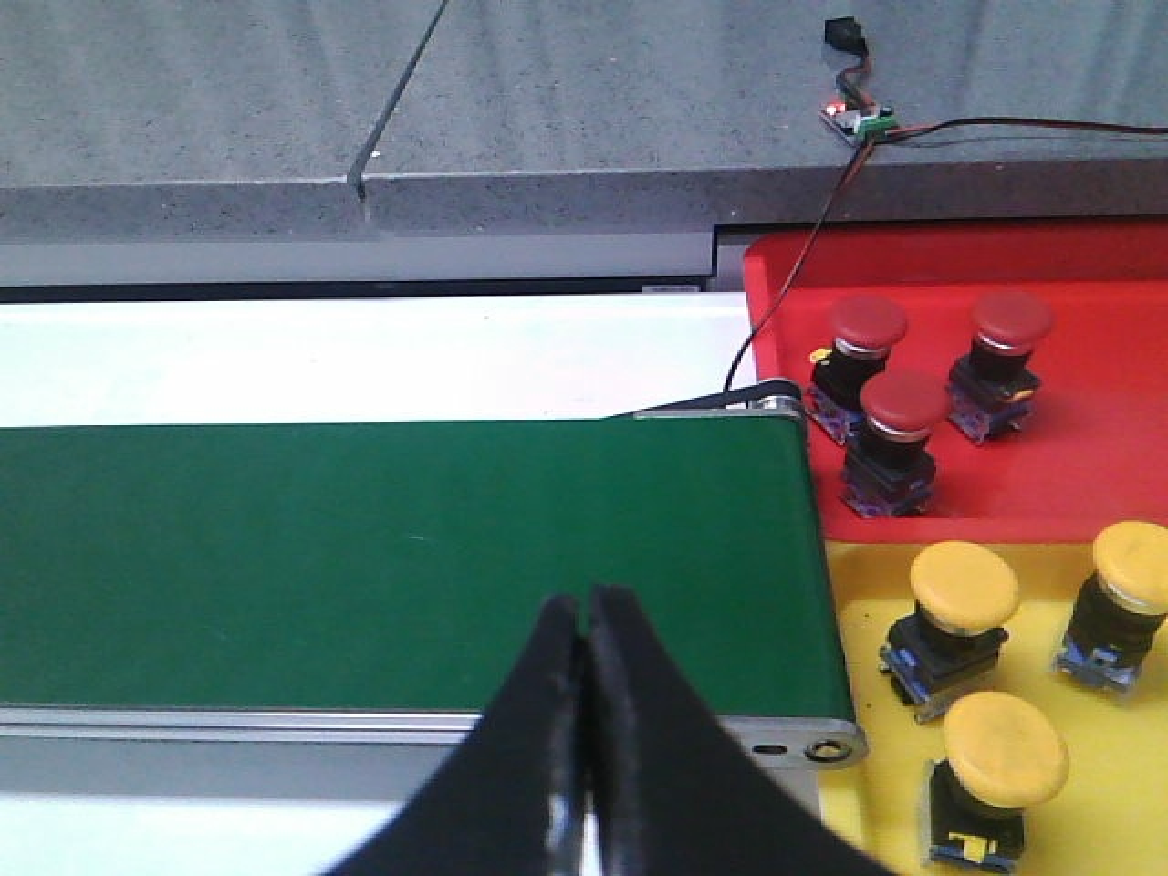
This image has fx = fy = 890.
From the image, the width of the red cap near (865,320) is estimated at 3 centimeters.
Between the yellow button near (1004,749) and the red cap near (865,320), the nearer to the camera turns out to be the yellow button.
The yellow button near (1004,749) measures 4 centimeters across.
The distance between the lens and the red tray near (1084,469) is 46 centimeters.
